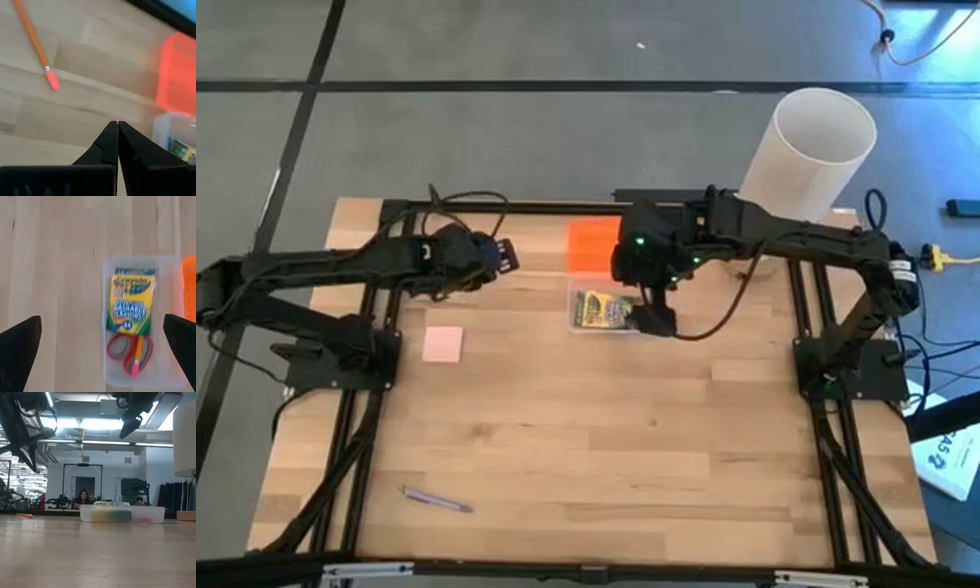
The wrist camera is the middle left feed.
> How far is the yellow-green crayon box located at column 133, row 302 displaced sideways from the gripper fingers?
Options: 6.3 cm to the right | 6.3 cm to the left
6.3 cm to the right
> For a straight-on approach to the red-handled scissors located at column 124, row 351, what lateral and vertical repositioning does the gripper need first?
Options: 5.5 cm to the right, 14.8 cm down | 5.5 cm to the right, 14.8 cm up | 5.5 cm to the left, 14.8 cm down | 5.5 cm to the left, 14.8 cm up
5.5 cm to the right, 14.8 cm down
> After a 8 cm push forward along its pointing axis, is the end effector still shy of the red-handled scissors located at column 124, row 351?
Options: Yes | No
Yes
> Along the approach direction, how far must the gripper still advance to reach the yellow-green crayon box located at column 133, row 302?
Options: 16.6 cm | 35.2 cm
16.6 cm
